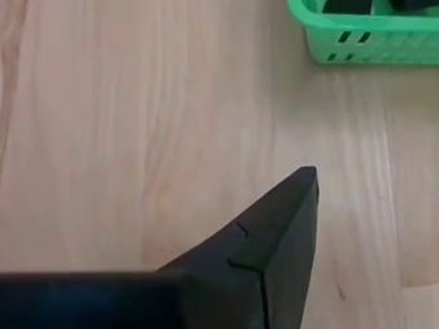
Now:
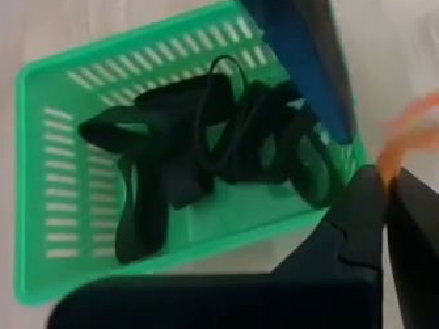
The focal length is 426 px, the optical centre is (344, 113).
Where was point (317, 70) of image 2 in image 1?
moved
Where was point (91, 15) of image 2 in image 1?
out of view
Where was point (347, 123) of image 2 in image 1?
moved
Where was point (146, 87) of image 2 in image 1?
out of view
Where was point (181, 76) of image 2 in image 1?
out of view
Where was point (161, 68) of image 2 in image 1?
out of view
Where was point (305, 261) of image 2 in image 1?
on the gripper
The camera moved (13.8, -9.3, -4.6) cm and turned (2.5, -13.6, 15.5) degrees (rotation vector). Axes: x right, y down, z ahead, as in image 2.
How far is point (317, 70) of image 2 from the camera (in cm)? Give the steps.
Match in image 1: it moved, so can't triangulate
Depth by eye ≈ 10.0 cm
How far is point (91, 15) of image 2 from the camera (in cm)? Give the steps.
Match in image 1: out of view, so can't triangulate
Depth by eye ≈ 28.1 cm
